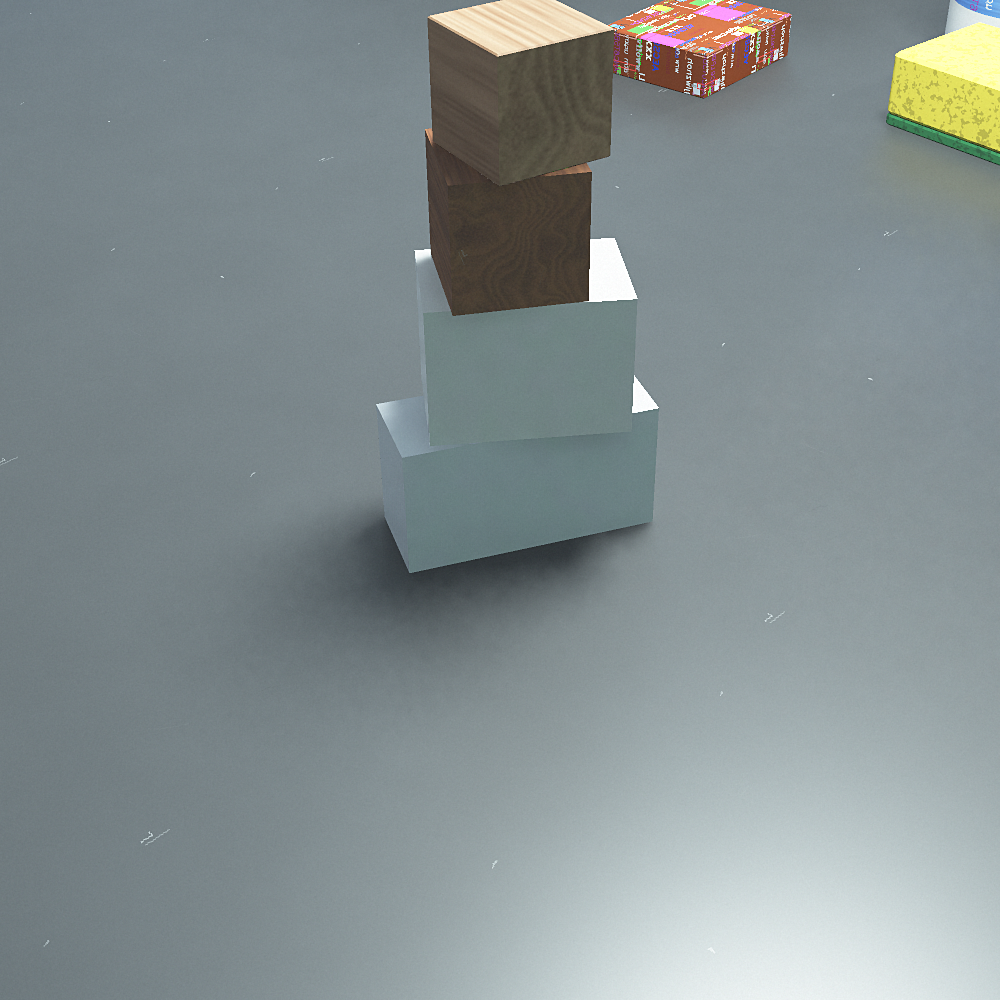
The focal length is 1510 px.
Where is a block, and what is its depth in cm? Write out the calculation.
Pixel: (529, 360)
Opposite edges: (420, 348), (635, 334)
Span in the image = sqrt((635 - 420)^2 + (348 - 334)^2) = 215 px
Real span: about 6.8 cm
Distance from the camera = focal length * real span / span in the image = 1510 * 6.8 / 215 = 47.8 cm
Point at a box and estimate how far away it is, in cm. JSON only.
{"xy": [699, 44], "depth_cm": 85.9}
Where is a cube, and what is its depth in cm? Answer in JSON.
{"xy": [508, 235], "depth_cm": 45.1}
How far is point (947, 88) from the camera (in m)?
0.79
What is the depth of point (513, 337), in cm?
47.4
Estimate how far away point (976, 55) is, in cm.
79.9
